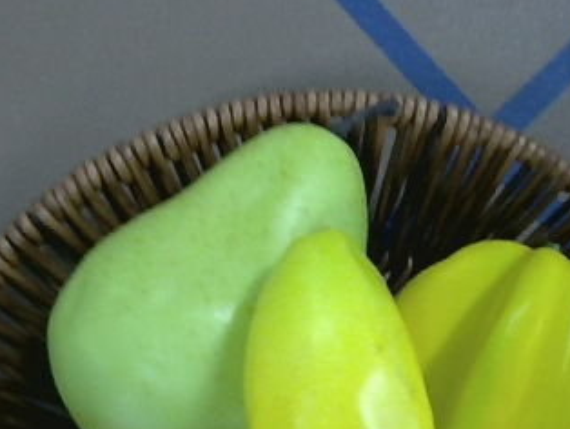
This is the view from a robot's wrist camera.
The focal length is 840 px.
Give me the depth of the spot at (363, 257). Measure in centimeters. Estimated at 17.0 cm.
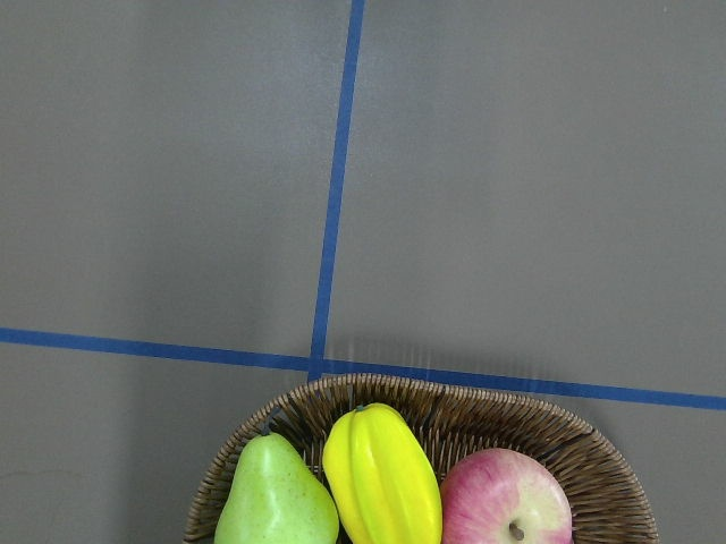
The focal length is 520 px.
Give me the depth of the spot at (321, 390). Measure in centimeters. Estimated at 34.8 cm.
